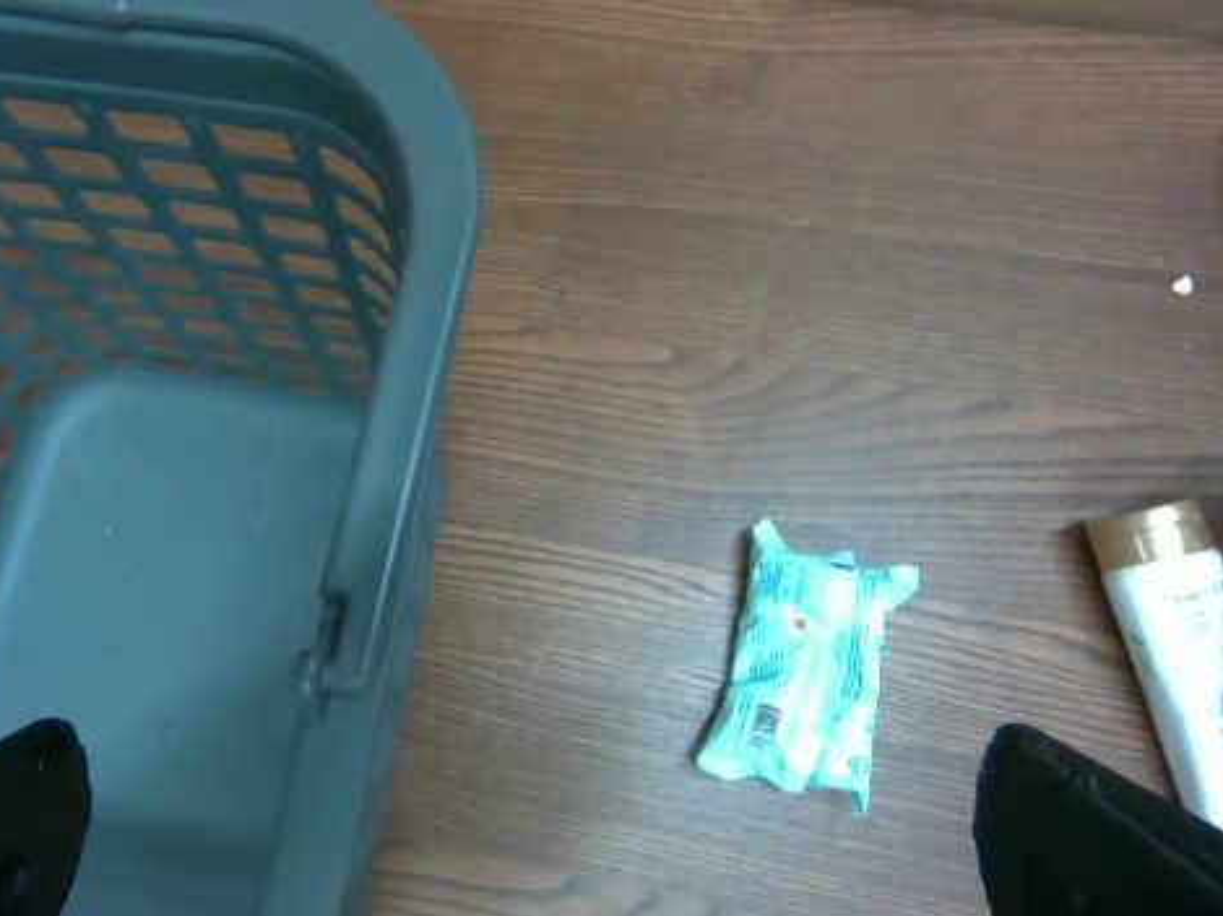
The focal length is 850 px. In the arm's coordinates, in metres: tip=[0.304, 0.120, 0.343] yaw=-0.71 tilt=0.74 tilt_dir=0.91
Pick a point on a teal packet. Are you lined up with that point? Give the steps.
Teal packet: pixel (792, 732)
Where the gripper would land if lowered straight down: (547, 726)
Error right in the picture ≈ 0.116 m
Error up in the picture ≈ -0.002 m
Picture right, in the arm's axes = (cos(yaw), sin(yaw)) = (cos(-0.71), sin(-0.71)) = (0.758, -0.652)
Picture up, in the arm's axes = (-sin(yaw), cos(yaw)) = (0.652, 0.758)
Move = error right * picture right + error up * picture up = 0.116 * (0.758, -0.652) + (-0.002) * (0.652, 0.758) = (0.087, -0.077) m
Target = tip + move = (0.304, 0.120) + (0.087, -0.077) = (0.391, 0.043) m
Distance to move = sqrt(0.087^2 + (-0.077)^2) = 0.116 m
Lined up (within 0.02 m)? 0.116 >= 0.02, so no
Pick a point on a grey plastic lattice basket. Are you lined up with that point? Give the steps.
Grey plastic lattice basket: pixel (81, 225)
Where the gripper would land if lowered straight down: (547, 726)
Error right in the picture ≈ -0.175 m
Error up in the picture ≈ 0.183 m
Picture right, in the arm's axes = (cos(yaw), sin(yaw)) = (cos(-0.71), sin(-0.71)) = (0.758, -0.652)
Picture up, in the arm's axes = (-sin(yaw), cos(yaw)) = (0.652, 0.758)
Move = error right * picture right + error up * picture up = -0.175 * (0.758, -0.652) + 0.183 * (0.652, 0.758) = (-0.013, 0.253) m
Target = tip + move = (0.304, 0.120) + (-0.013, 0.253) = (0.291, 0.373) m
Distance to move = sqrt((-0.013)^2 + 0.253^2) = 0.253 m
Lined up (within 0.02 m)? 0.253 >= 0.02, so no
